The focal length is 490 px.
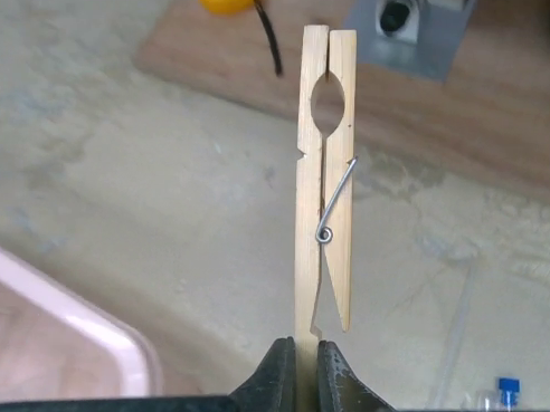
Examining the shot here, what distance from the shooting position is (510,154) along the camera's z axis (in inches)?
13.86

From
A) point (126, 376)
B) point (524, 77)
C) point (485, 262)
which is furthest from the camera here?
point (524, 77)

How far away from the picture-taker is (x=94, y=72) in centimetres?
47.8

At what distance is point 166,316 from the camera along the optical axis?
37.0cm

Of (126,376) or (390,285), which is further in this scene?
(390,285)

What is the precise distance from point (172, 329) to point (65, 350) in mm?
84

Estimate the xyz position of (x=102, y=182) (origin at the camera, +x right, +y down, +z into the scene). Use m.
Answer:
(-0.146, -0.019, 0.428)

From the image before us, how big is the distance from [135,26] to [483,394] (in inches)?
17.53

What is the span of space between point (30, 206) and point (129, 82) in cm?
14.0

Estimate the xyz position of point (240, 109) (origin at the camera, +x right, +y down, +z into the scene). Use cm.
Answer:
(-2.9, -8.3, 42.9)

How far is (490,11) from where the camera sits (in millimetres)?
404

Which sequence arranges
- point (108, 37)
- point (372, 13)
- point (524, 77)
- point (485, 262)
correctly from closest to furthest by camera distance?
point (485, 262), point (524, 77), point (372, 13), point (108, 37)

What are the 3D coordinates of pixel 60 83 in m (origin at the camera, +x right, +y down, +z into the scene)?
(-0.201, -0.115, 0.480)

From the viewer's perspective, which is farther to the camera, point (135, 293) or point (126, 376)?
point (135, 293)

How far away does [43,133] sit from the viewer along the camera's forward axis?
0.461m

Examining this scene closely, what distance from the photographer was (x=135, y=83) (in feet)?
1.519

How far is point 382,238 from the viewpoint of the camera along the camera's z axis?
0.360 m

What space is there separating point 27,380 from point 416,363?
0.943 feet

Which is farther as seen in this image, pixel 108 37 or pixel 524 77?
pixel 108 37

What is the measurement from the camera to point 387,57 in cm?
40.2

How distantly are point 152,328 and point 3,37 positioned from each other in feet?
1.155

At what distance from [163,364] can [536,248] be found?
0.928 feet

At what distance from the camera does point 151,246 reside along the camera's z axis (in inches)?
15.56
